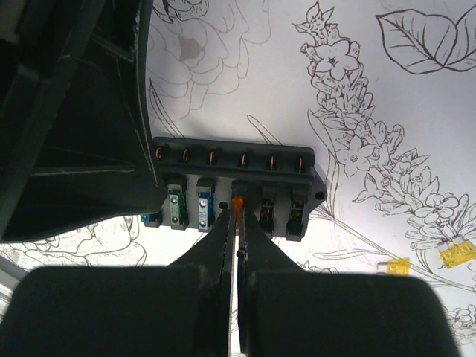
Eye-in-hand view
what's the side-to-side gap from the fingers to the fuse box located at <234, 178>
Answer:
Approximately 0.1 in to the right.
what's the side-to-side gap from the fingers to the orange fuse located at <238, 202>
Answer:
Approximately 0.2 in to the right.
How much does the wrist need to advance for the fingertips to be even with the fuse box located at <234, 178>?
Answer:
Approximately 0.6 in.
